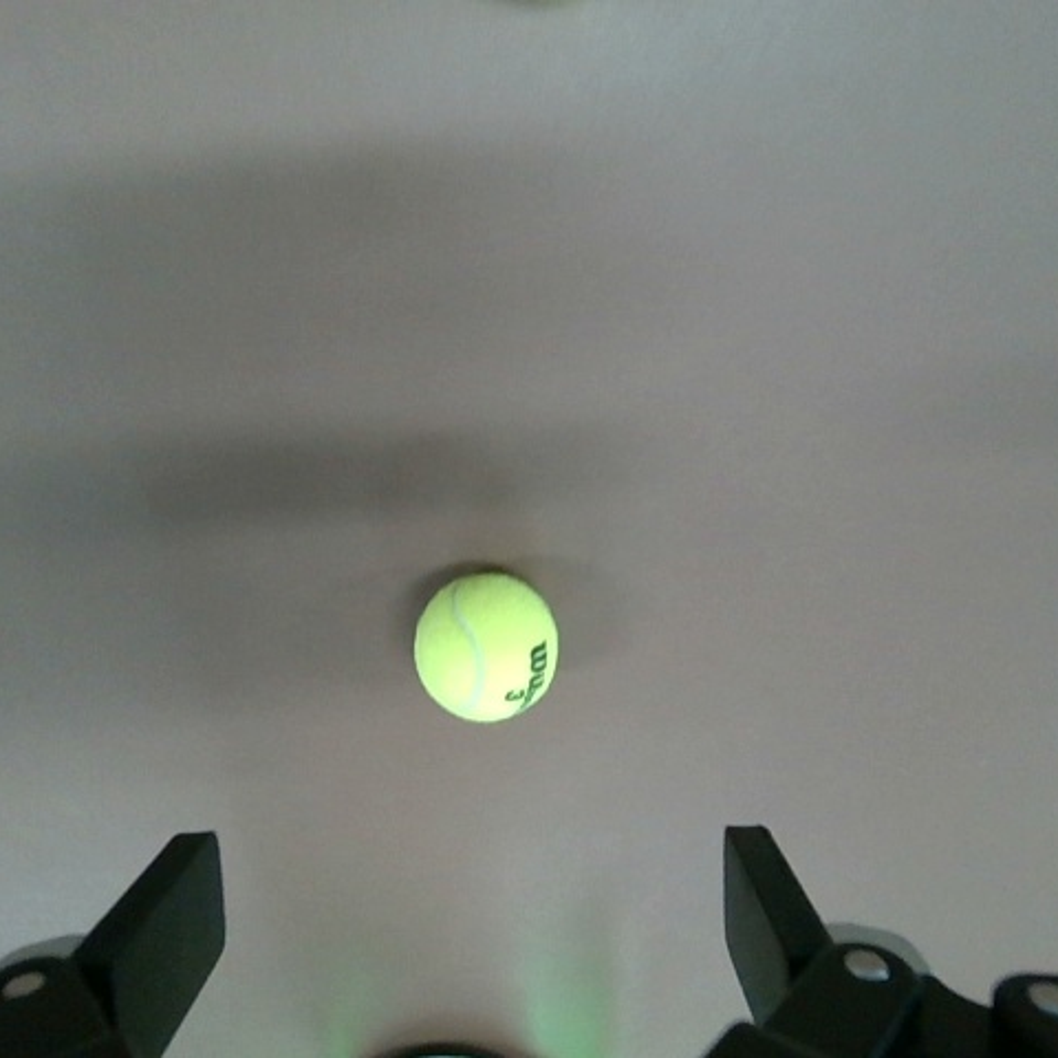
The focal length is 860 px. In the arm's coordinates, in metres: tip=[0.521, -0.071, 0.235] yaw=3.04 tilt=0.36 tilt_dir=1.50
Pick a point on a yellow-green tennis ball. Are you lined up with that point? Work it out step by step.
Yellow-green tennis ball: at (488, 633)
Going straight down, the gripper lands at: (492, 425)
Error right in the image ≈ -0.003 m
Error up in the image ≈ -0.071 m
Image right, in the arm's axes = (cos(yaw), sin(yaw)) = (cos(3.04), sin(3.04)) = (-0.995, 0.101)
Image up, in the arm's axes = (-sin(yaw), cos(yaw)) = (-0.101, -0.995)
Move = error right × image right + error up × image up = -0.003 × (-0.995, 0.101) + (-0.071) × (-0.101, -0.995) = (0.010, 0.070) m
New position = tip + move = (0.521, -0.071) + (0.010, 0.070) = (0.531, -0.001) m
Length of the move = √(0.010² + 0.070²) = 0.071 m
Lined up (within 0.02 m)? 0.071 ≥ 0.02, so no
